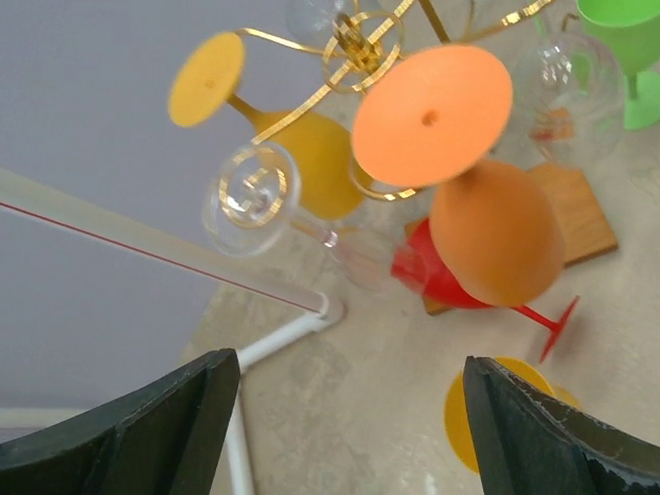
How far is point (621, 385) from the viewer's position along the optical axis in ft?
1.343

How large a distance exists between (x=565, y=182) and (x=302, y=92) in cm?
44.0

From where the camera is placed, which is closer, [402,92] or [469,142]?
[469,142]

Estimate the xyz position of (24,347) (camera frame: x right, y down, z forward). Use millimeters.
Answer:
(-382, 125, 599)

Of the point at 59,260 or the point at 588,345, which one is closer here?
the point at 588,345

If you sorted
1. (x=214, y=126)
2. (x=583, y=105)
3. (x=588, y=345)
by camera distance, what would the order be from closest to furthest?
1. (x=583, y=105)
2. (x=588, y=345)
3. (x=214, y=126)

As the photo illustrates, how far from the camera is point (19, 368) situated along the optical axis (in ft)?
1.976

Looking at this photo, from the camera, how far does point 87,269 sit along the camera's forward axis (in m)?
0.618

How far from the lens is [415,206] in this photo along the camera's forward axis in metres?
0.605

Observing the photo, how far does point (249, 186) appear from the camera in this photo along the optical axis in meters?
0.290

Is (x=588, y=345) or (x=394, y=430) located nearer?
(x=588, y=345)

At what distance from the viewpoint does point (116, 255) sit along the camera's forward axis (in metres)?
0.637

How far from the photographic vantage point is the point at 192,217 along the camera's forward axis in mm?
691

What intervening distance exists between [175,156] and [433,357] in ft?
1.989

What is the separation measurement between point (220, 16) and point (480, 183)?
514mm

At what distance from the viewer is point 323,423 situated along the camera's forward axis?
584 millimetres

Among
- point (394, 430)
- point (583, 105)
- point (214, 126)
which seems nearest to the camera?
point (583, 105)

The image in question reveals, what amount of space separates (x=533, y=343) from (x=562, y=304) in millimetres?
51

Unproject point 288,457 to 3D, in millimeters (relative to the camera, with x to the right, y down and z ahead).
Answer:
(-53, 275, 599)

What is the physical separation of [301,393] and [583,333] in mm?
362

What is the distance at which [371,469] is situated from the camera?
52.9 centimetres

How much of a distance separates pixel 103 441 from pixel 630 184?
538mm

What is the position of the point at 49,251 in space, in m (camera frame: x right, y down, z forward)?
(-0.341, 0.005, 0.581)
